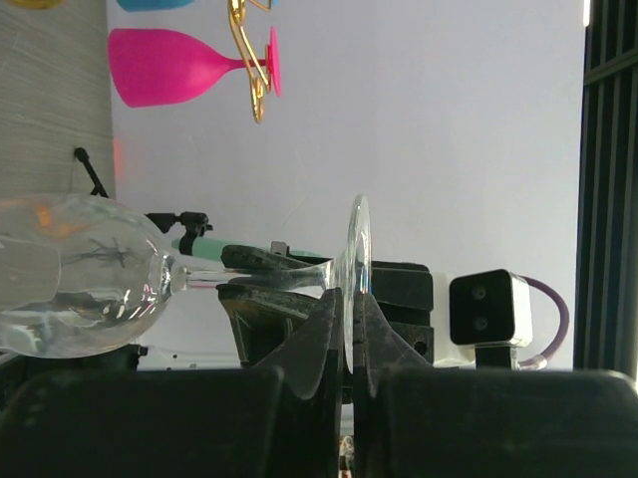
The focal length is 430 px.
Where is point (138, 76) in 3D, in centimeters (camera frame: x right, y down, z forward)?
(-18.6, -16.9, 46.0)

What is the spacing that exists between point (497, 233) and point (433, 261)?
0.145 metres

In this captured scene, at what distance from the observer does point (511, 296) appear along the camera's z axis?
230 millimetres

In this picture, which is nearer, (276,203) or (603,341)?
(276,203)

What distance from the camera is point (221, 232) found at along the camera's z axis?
882 mm

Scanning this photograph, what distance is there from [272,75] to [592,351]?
2990 millimetres

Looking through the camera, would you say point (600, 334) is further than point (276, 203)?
Yes

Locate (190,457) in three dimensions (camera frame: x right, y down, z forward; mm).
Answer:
(-9, 15, 30)

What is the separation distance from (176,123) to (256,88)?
53.3 cm

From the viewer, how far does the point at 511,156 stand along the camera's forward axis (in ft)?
2.758

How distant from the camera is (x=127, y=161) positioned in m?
0.872

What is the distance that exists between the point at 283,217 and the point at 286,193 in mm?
48

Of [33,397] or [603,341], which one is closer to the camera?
[33,397]

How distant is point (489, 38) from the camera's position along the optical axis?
2.692ft

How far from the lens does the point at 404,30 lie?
828 mm

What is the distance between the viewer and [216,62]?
0.480 m

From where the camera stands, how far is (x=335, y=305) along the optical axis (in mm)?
120
